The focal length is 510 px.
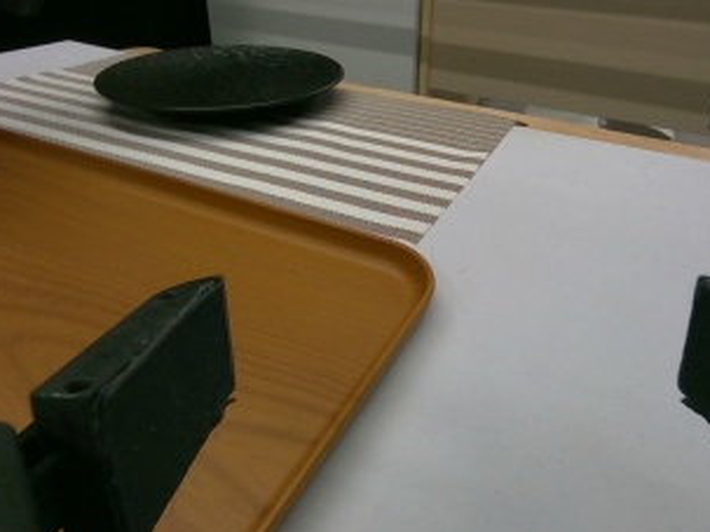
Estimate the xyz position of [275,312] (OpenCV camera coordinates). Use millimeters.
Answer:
(-33, 20, 222)

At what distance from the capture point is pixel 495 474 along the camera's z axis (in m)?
0.159

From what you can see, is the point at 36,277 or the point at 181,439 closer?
the point at 181,439

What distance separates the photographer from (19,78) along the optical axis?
1.695ft

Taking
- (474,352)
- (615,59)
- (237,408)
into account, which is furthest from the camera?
(615,59)

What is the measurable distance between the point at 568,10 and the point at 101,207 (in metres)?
1.304

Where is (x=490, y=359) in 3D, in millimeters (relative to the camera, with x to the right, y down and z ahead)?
(55, 38, 200)

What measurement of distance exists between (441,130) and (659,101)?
1125mm

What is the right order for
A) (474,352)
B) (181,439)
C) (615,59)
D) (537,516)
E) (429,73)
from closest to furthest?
(181,439) < (537,516) < (474,352) < (615,59) < (429,73)

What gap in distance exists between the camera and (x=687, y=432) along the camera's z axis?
0.168 meters

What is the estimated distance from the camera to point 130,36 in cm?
136.1

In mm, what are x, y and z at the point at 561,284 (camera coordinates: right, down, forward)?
(100, 9, 239)

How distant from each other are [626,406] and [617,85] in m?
1.333

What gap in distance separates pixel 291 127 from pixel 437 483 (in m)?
0.318

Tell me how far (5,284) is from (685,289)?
31.5 cm

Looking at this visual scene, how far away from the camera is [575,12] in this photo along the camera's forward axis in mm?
1221

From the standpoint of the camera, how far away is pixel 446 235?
0.908 feet

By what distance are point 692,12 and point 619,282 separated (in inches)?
48.25

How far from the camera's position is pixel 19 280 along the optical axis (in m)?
0.243

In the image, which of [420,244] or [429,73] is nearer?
[420,244]

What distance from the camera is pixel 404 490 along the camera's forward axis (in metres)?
0.156

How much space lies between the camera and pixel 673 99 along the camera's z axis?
1203 millimetres

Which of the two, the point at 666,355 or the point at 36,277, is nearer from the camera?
the point at 666,355
